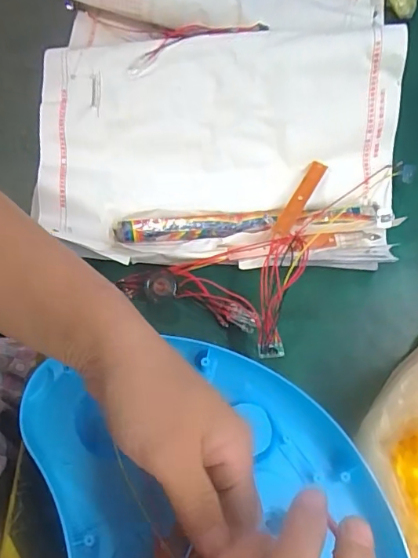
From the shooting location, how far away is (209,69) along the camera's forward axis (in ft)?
1.28

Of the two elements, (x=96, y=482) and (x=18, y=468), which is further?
(x=18, y=468)

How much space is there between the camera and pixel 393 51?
36.0 centimetres

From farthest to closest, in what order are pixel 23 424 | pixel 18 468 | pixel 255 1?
1. pixel 255 1
2. pixel 18 468
3. pixel 23 424

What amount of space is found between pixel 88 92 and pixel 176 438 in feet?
1.03

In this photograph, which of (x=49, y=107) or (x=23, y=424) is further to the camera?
(x=49, y=107)

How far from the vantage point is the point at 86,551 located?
26.5cm

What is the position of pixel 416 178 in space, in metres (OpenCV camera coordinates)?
(0.168, -0.080, 0.406)

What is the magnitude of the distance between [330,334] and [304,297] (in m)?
0.04

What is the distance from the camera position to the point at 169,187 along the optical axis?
392mm

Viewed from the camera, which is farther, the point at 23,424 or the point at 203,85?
the point at 203,85

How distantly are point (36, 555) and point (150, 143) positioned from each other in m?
0.33

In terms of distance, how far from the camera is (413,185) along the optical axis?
40.5cm

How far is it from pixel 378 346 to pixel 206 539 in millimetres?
216

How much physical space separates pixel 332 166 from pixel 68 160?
0.22 meters

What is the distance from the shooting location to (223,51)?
0.39 meters

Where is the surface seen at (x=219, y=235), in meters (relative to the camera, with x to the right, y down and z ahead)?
(0.007, -0.033, 0.377)

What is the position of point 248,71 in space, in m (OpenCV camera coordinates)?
(0.029, -0.159, 0.386)

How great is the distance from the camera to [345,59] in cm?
36.9

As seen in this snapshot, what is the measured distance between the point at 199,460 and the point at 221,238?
0.20 metres

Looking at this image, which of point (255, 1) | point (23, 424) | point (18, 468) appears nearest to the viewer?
point (23, 424)

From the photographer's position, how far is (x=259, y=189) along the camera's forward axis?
391 mm

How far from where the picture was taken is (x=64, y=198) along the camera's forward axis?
1.244 feet
